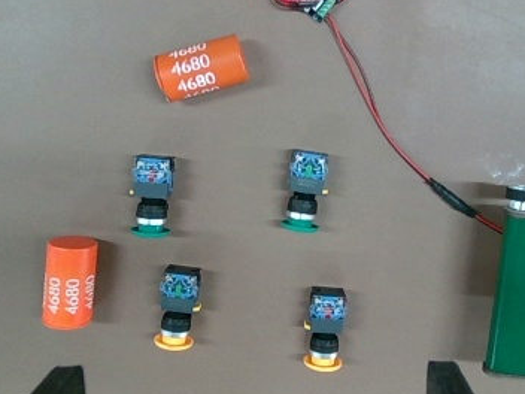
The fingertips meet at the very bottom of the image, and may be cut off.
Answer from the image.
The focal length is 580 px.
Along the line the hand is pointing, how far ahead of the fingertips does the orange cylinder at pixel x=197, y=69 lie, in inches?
~14.6 in.
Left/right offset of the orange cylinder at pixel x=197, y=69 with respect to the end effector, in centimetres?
Left by 8.0 cm.
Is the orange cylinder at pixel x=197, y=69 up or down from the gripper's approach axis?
Up.
